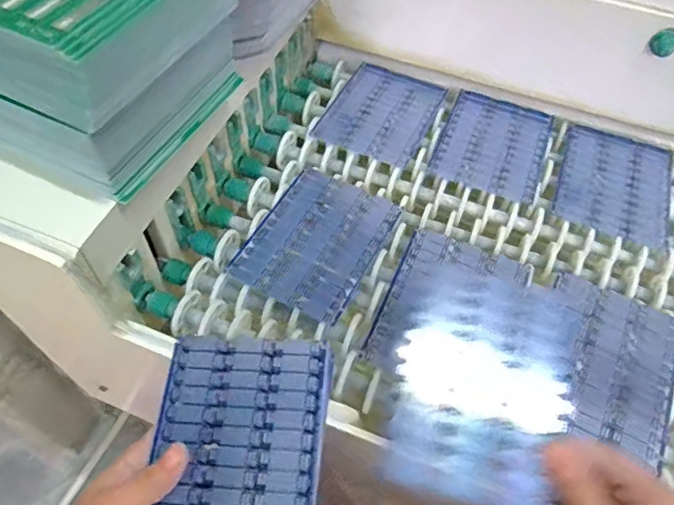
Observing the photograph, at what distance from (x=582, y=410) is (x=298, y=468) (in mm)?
223

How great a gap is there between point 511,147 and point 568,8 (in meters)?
0.183

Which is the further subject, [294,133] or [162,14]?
[294,133]

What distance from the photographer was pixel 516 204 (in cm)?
51.9

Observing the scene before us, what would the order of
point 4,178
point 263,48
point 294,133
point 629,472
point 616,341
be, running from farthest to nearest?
point 294,133
point 263,48
point 616,341
point 4,178
point 629,472

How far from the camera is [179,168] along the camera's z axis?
0.445 m

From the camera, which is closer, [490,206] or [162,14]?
[162,14]

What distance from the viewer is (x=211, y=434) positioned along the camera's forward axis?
34.3 centimetres

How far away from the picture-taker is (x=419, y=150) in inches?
21.91

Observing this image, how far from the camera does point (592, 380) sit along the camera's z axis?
0.416 m

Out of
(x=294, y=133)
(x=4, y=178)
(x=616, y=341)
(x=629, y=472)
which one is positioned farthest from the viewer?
(x=294, y=133)

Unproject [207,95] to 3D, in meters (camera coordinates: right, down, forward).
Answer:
(-0.103, -0.125, 0.425)

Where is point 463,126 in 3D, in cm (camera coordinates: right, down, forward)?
(13.6, -13.5, 57.1)

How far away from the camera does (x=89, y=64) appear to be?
287 mm

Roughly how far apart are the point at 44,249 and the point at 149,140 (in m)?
0.103

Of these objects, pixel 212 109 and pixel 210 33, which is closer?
pixel 210 33

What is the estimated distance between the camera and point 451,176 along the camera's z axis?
539 millimetres

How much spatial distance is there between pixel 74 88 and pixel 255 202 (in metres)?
0.248

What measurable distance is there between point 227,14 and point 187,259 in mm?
221

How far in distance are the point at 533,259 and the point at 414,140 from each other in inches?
6.89

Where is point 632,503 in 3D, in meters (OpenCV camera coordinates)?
(0.161, 0.137, 0.291)

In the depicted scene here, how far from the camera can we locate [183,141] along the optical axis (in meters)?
0.414

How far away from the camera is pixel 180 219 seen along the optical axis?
1.563 feet
